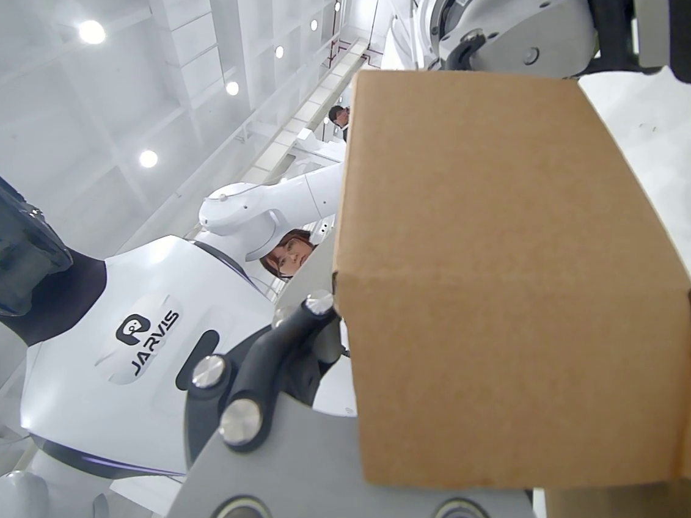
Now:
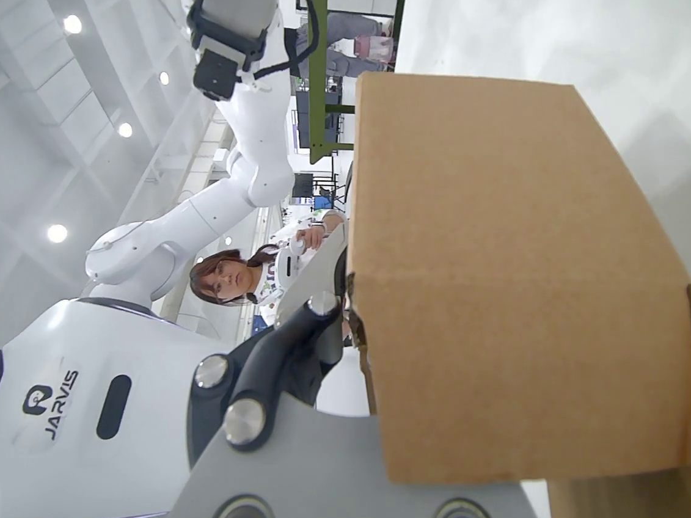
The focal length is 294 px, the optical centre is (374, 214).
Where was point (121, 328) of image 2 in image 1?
[221, 283]
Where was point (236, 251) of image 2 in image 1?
[308, 234]
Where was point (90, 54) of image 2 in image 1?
[224, 12]
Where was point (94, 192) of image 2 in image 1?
[190, 133]
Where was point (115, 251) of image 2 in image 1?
[228, 205]
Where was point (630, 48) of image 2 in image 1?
out of view
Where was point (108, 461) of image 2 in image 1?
[175, 412]
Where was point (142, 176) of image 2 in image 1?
[233, 132]
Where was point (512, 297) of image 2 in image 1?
moved
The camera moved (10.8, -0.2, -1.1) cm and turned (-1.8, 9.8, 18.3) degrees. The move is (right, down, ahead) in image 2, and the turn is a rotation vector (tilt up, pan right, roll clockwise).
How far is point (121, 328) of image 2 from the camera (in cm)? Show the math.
Match in image 1: (221, 283)
Lens distortion: too large to triangulate
Depth ≈ 36.3 cm
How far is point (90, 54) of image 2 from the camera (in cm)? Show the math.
Match in image 1: (224, 12)
Lens distortion: too large to triangulate
Depth ≈ 361.9 cm
